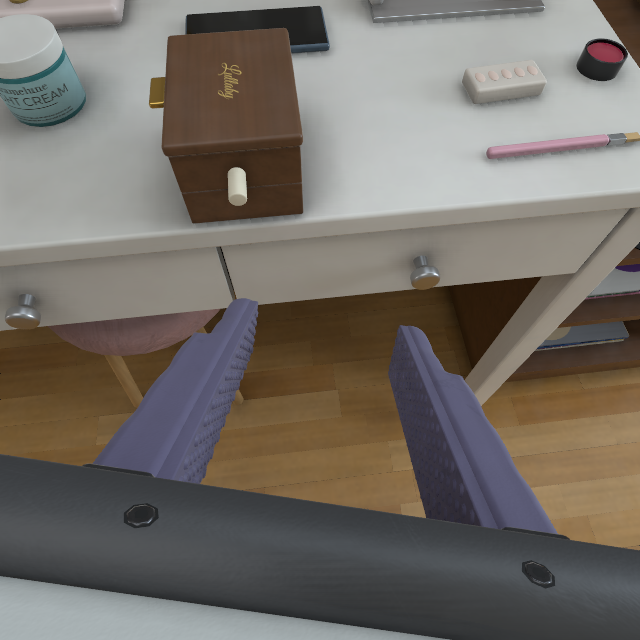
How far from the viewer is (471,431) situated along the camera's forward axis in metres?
0.127

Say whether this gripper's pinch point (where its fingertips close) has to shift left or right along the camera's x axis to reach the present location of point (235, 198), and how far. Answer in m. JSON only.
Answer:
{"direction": "left", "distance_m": 0.057}

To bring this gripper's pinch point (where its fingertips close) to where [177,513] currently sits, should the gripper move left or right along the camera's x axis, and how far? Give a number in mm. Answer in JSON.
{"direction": "left", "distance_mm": 23}

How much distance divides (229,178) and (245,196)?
18 mm

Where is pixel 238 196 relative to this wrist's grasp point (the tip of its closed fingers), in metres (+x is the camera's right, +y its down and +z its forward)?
(-0.055, -0.088, 0.098)

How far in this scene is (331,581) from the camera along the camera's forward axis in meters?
0.063

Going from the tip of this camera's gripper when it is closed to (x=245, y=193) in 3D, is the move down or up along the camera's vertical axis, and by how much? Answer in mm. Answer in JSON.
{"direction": "up", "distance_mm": 90}

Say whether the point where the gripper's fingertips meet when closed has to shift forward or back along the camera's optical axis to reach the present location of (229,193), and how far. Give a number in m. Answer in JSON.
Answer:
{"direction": "forward", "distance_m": 0.099}

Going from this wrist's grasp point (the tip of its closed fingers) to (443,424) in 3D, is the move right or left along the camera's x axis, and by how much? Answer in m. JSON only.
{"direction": "right", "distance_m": 0.032}

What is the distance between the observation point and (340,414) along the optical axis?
1.087 metres

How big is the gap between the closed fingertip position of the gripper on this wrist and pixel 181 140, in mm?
188

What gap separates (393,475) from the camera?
3.357ft

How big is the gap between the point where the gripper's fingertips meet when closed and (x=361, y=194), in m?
0.222

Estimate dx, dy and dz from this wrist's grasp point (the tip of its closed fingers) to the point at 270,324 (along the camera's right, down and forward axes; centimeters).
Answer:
(-12.7, 0.3, 98.8)

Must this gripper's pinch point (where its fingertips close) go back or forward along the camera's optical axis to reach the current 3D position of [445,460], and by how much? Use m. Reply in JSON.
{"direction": "back", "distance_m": 0.089}

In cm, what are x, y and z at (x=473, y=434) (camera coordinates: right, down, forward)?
(4.1, 3.0, 12.6)

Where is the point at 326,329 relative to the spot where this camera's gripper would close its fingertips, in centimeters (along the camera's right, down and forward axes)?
(1.4, 1.6, 98.1)

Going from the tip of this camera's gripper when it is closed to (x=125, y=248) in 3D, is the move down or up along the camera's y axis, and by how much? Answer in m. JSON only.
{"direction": "up", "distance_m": 0.066}

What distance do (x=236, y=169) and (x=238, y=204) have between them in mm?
24
